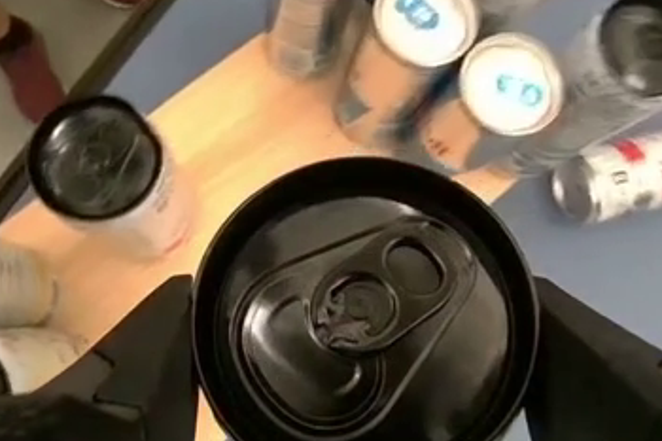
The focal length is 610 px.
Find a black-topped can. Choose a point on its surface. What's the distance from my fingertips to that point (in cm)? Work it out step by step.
Where the fingertips would meet: pixel (367, 306), depth ≈ 10.9 cm
Black-topped can: pixel (365, 322), depth ≈ 9.1 cm
Ahead = object depth − fingertip depth = 9.1 − 10.9 = -1.8 cm
Right of the fingertips ≈ -0.2 cm
Down from the fingertips ≈ -0.1 cm
Total distance = √(ahead² + right² + down²) = √((-1.8)² + (-0.2)² + (-0.1)²) = 1.8 cm
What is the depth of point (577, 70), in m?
0.296
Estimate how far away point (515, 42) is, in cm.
30.1
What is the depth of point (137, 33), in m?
0.457
